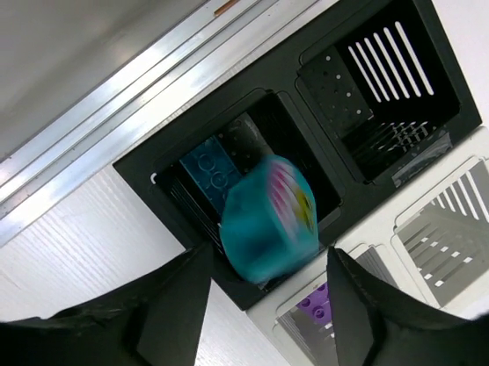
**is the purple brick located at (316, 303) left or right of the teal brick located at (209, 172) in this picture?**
Right.

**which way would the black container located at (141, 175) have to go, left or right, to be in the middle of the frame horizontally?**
Right.

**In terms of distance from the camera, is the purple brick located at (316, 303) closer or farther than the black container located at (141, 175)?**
Farther.

